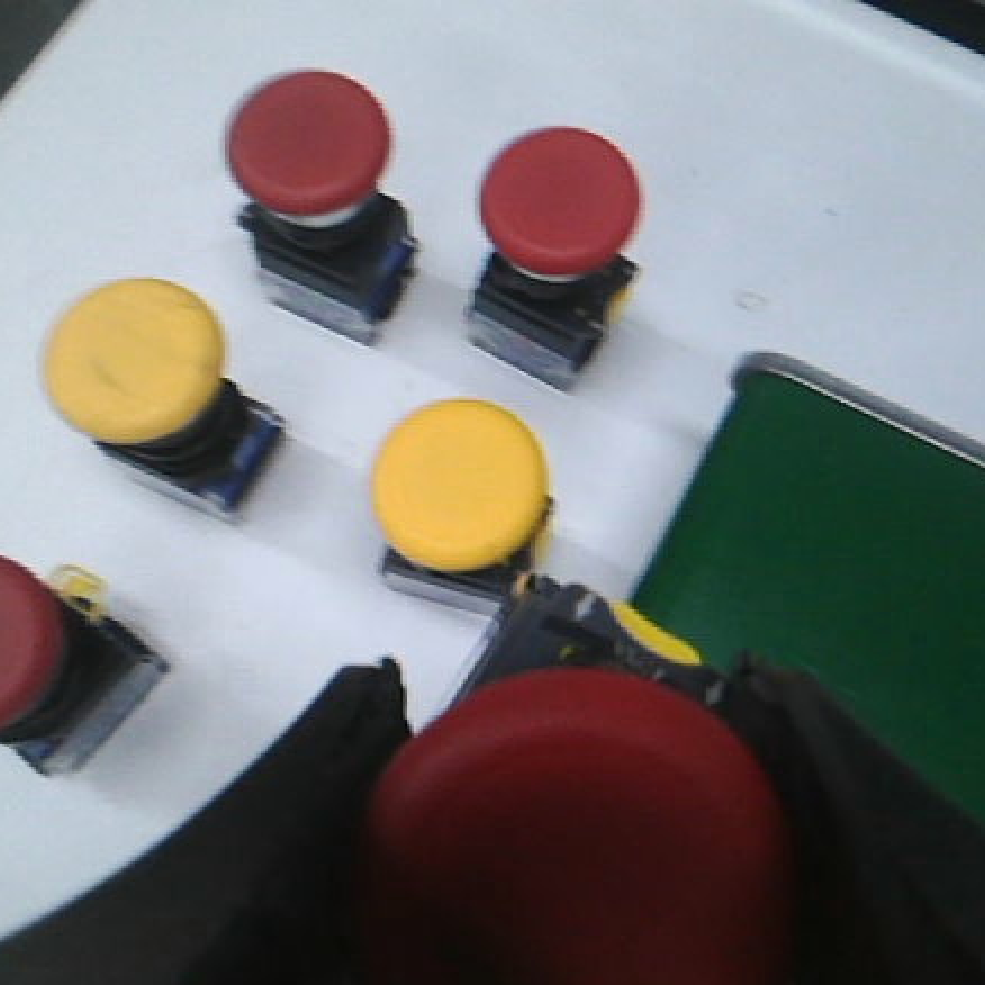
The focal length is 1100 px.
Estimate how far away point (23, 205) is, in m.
0.326
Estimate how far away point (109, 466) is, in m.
0.305
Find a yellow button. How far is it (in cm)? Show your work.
Pixel: (133, 358)
Opposite edges: (46, 362), (223, 362)
Size in pixels = 223 - 46 = 177 px
Physical size: about 3.6 cm
Distance = focal length * physical size / size in pixels = 1100 * 3.6 / 177 = 22.4 cm
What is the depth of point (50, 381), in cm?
23.4
